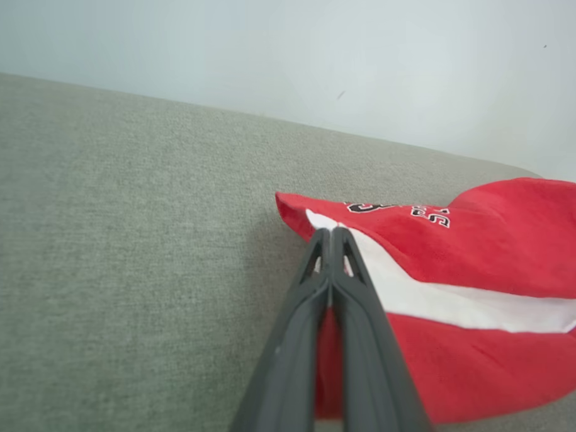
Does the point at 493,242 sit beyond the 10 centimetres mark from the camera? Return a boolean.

True

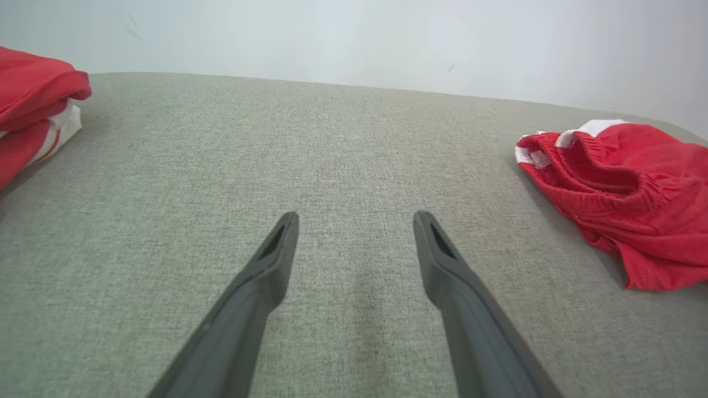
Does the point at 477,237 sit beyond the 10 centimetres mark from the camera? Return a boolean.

True

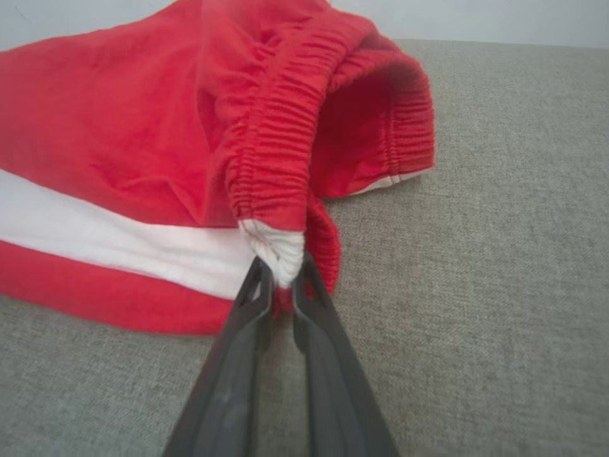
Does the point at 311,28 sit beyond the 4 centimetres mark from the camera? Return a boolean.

True

